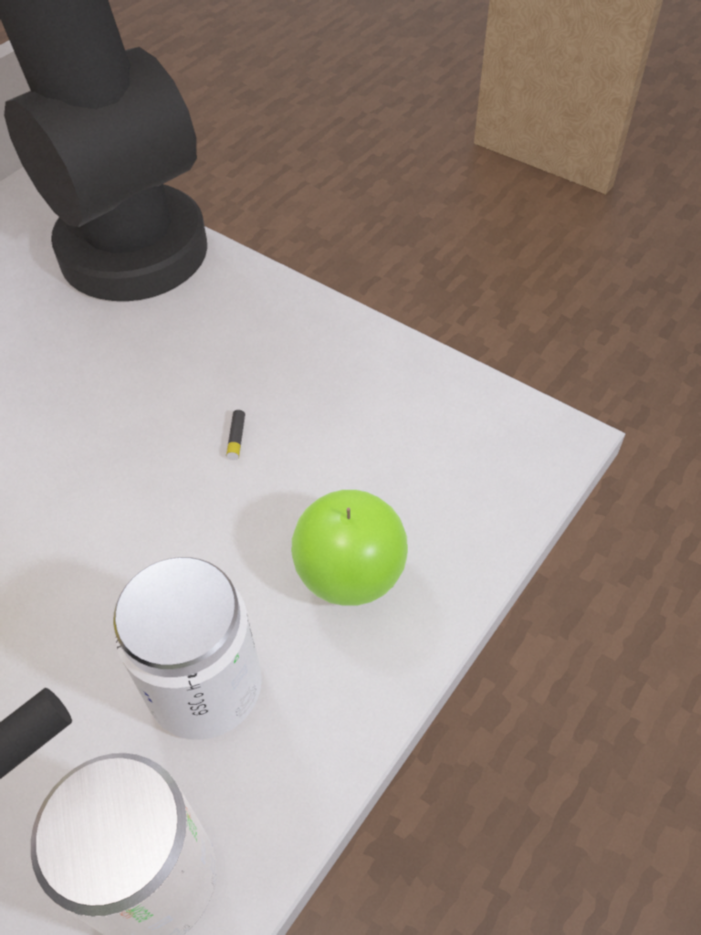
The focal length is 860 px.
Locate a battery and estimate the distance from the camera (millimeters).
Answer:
[235, 435], 678 millimeters

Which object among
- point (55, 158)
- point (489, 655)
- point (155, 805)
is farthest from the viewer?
point (489, 655)

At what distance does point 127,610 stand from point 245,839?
0.157m

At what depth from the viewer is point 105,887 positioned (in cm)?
39.3

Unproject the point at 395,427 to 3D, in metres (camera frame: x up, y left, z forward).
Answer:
(0.032, -0.036, 0.693)

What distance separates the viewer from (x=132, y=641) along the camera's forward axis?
46.7cm

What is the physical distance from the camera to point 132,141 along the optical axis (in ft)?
2.263

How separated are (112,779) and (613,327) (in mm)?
1388

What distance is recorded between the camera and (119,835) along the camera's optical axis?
406mm

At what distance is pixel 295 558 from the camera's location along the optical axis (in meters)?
0.570

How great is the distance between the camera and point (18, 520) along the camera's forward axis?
0.645 metres

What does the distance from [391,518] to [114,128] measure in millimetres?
386

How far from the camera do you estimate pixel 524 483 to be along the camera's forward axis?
2.160 ft

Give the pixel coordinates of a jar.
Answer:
(188, 646)

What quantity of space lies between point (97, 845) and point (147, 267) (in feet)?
1.665

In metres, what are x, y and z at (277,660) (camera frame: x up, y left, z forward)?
(-0.129, 0.048, 0.575)

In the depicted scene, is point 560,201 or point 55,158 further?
point 560,201

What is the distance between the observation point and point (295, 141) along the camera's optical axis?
1973mm

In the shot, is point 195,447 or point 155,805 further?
point 195,447
